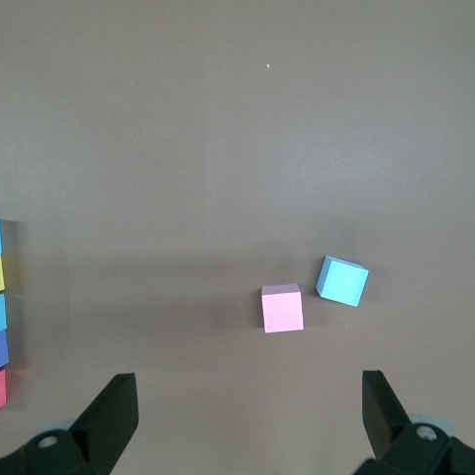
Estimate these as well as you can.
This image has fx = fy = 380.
Measure the gap from the fingertips to the pink block @ column 281, row 308.
A: 430 mm
B: 670 mm
C: 178 mm
D: 277 mm
Answer: A: 430 mm
Along the approach direction, how far must the gripper still advance to reach the blue block @ column 342, row 280?
A: 423 mm
B: 610 mm
Answer: A: 423 mm
which way to nudge the arm for the blue block @ column 342, row 280, left or right
A: left
B: right
Answer: B: right
